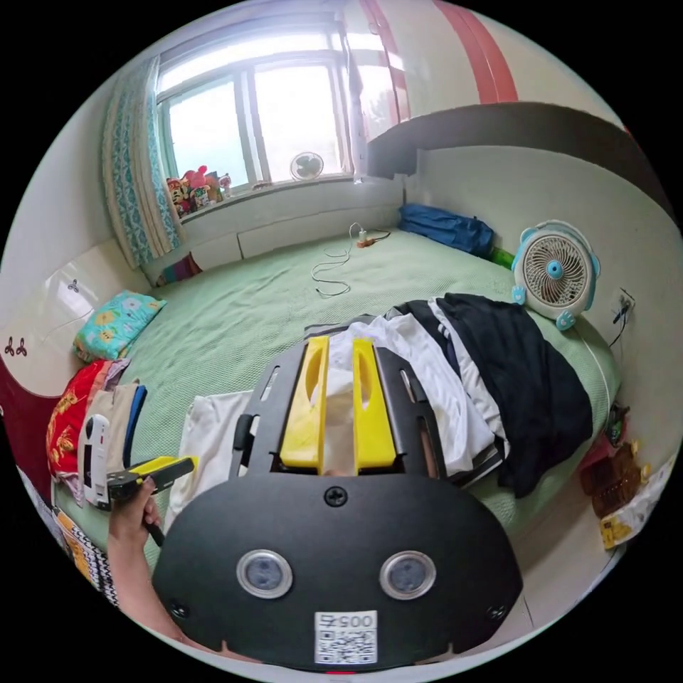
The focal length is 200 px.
Question: Which is the more faraway one, point (x=165, y=328) or point (x=268, y=182)? Answer in JSON.
Answer: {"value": "point (x=268, y=182)"}

Question: Of point (x=269, y=433) and point (x=277, y=329), which one is farther from the camera? Answer in JSON.
Answer: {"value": "point (x=277, y=329)"}

Question: Work out how far point (x=353, y=276) is from the camera's viewpoint. Answer in inches. Answer in JSON.
Answer: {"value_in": 27.8}

Question: Taking depth into account, what's the distance between point (x=277, y=329) and point (x=165, y=328) in inches? Answer in JSON.
Answer: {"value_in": 23.4}

